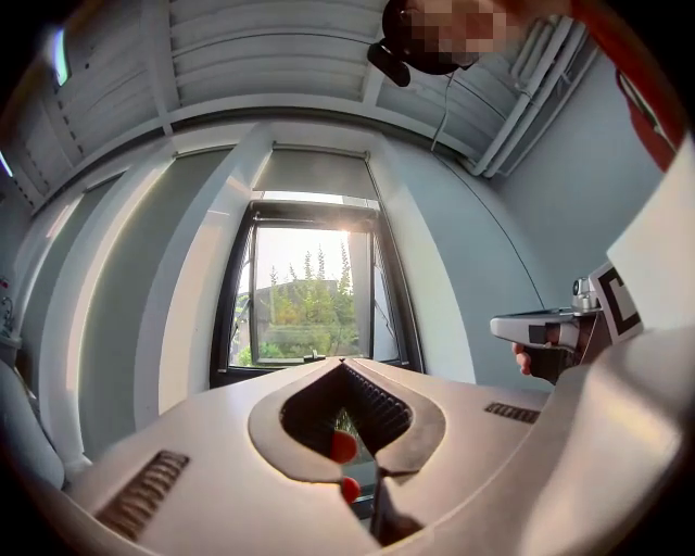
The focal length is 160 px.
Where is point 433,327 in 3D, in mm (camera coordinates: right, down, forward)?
(306, 170, 523)

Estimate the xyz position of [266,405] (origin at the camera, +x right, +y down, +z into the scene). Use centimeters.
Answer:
(-3.2, 5.0, 5.2)

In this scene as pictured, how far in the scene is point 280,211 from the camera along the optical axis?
2.598 ft

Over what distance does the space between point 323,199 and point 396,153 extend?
0.586 metres

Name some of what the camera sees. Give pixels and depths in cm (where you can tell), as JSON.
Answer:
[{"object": "grey screen panel", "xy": [317, 174], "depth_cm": 92.0}, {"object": "window", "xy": [308, 311]}]

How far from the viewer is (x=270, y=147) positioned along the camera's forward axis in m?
0.937

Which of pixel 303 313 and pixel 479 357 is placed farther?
pixel 303 313

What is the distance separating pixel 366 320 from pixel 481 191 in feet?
4.569

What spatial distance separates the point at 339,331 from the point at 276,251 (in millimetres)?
577

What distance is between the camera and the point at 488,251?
0.610 meters

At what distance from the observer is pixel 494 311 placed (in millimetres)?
452

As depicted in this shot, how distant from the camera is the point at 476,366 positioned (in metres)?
0.344

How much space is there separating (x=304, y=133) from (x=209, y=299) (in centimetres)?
124.5

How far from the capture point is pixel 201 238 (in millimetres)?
377

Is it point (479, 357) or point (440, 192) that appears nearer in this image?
point (479, 357)

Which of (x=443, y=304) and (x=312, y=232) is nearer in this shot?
(x=443, y=304)

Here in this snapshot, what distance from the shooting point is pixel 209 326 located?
0.429 metres

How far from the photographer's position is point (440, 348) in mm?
478
